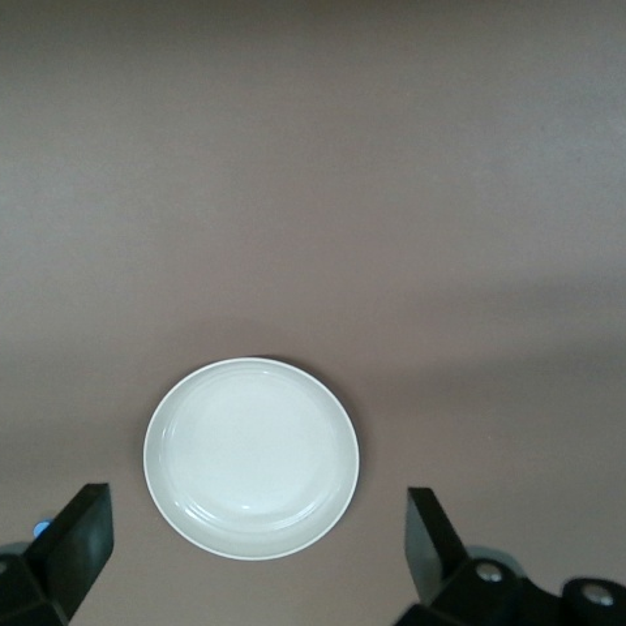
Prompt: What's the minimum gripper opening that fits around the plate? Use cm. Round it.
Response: 20

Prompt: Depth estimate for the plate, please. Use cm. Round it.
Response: 48

